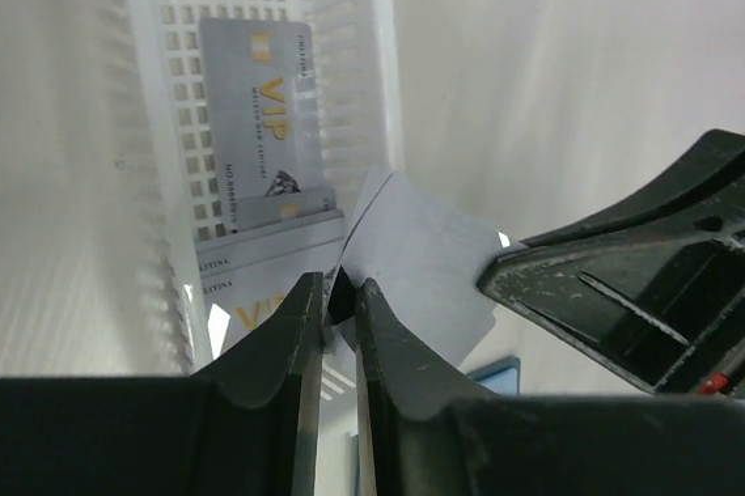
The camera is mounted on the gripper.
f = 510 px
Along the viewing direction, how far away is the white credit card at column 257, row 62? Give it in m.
0.213 m
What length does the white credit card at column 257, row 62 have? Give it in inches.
2.9 in
